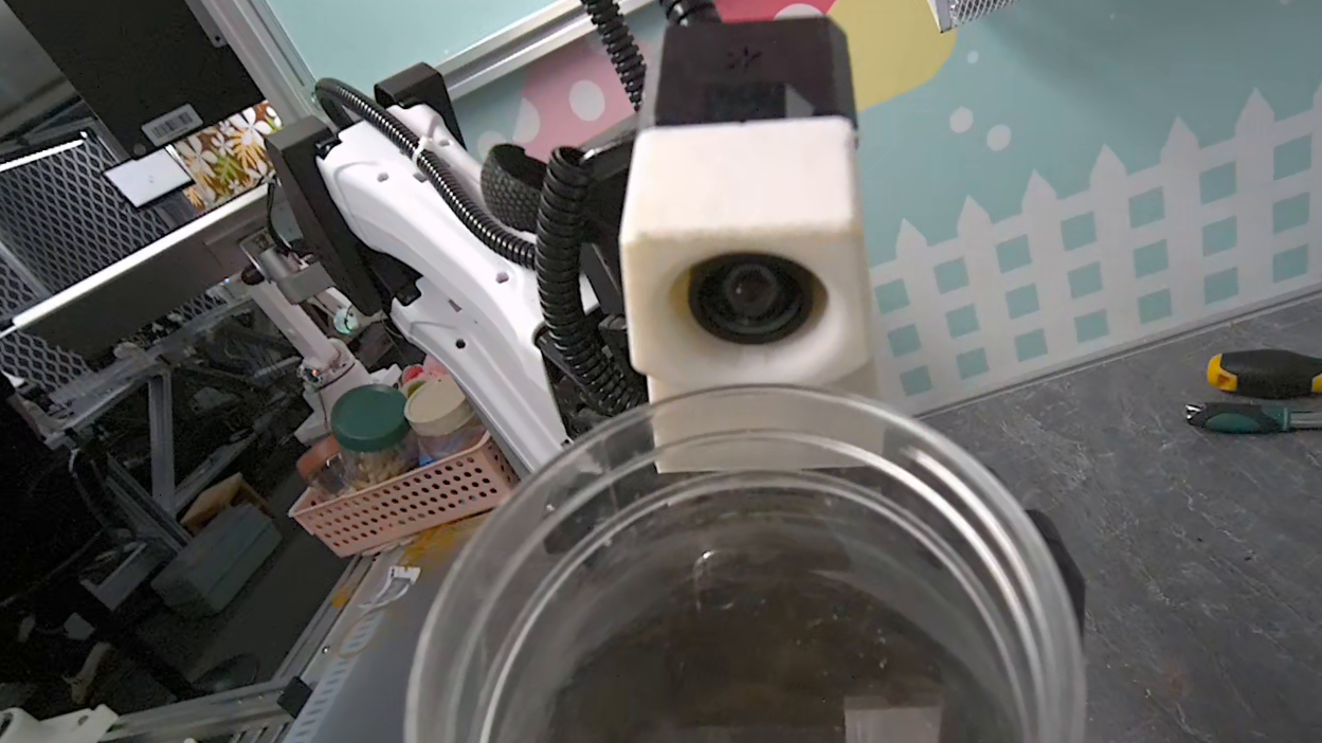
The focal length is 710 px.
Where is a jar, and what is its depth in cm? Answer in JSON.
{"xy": [378, 445], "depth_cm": 80.2}
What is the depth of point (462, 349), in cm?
42.7
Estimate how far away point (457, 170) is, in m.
0.358
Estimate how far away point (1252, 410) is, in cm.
51.9
